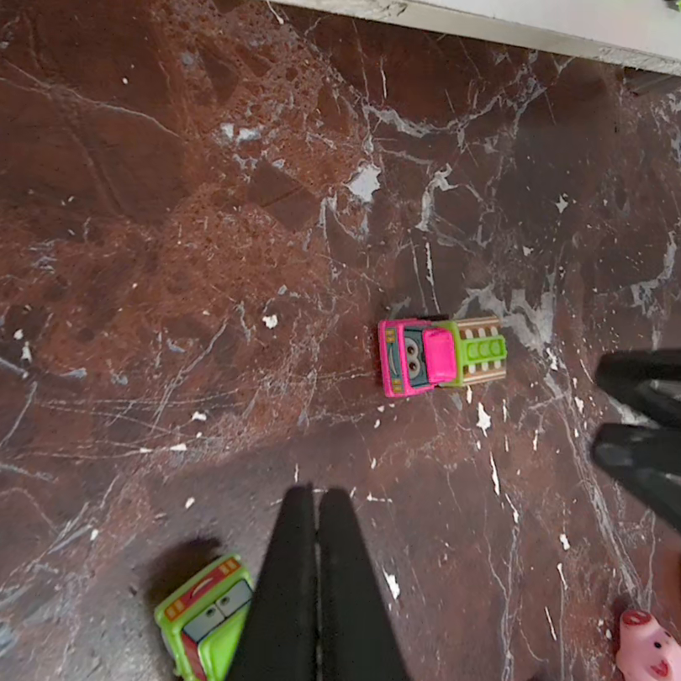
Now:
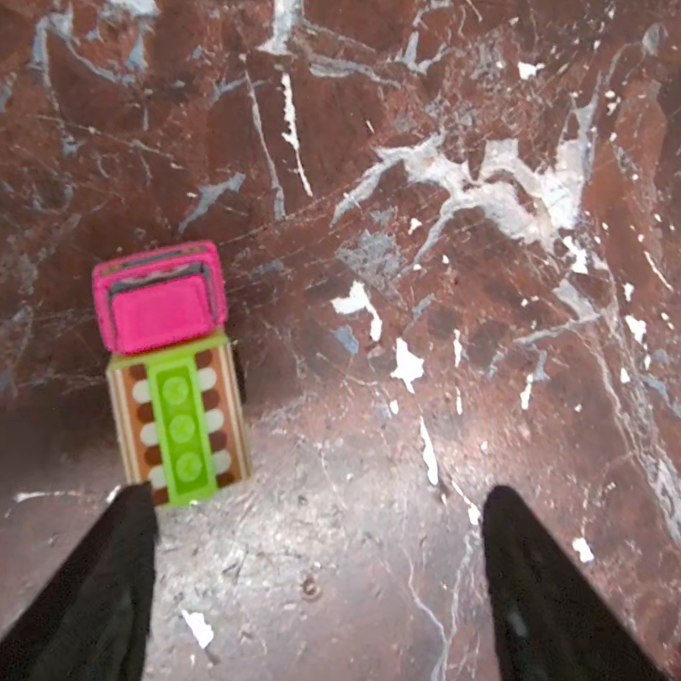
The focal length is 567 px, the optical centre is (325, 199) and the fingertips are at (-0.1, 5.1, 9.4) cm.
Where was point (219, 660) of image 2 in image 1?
[404, 606]
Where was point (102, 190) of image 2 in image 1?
[348, 301]
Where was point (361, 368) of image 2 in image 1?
[463, 419]
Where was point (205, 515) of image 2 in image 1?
[392, 510]
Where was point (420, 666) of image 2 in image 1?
[496, 615]
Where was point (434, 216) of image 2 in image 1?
[491, 330]
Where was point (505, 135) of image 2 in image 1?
[519, 286]
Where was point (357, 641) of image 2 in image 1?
[466, 599]
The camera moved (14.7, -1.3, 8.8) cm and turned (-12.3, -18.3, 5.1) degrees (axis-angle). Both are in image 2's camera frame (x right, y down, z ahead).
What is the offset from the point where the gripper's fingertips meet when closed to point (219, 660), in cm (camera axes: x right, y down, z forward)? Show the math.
Match in image 1: (404, 606)
Lens distortion: small
Without the rotation = (404, 606) rotated by (12.3, 18.3, -5.1) degrees = (613, 459)
Disparity in x = 613 - 219 = 394 px
Pixels from centre = 613 - 325 = 288 px
Depth = (focal length * move right - pixels from centre * move ahead) / disparity = (567 * 14.7 - 288 * 8.8) / 394 = (8334.9 - 2534.4) / 394 = 5800.5 / 394 = 14.7 cm
Right of the camera: about -2.8 cm
Down from the camera: about 11.2 cm
Offset = (right, down, depth) - fingertips = (-2.8, 11.2, 14.7) - (-0.1, 5.1, 9.4) = (-2.7, 6.1, 5.3) cm
If I closed now, would that point be between the fingertips? no
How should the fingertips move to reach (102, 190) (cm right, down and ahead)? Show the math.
Match in image 1: (348, 301)
Lens distortion: small
Without the rotation = (348, 301) rotated by (12.3, 18.3, -5.1) degrees = (541, 169)
Disparity in x = 541 - 102 = 439 px
Pixels from centre = 541 - 325 = 216 px
Depth = (focal length * move right - pixels from centre * move ahead) / disparity = (567 * 14.7 - 216 * 8.8) / 439 = (8334.9 - 1900.8) / 439 = 6434.1 / 439 = 14.7 cm
Right of the camera = (x - centre x) * depth / focal length = (102 - 325) * 14.7 / 567 = -5.8 cm
Down from the camera = (y - centre y) * depth / focal length = (190 - 199) * 14.7 / 567 = -0.2 cm
Offset = (right, down, depth) - fingertips = (-5.8, -0.2, 14.7) - (-0.1, 5.1, 9.4) = (-5.7, -5.3, 5.3) cm
If I closed now, would that point be between the fingertips? no
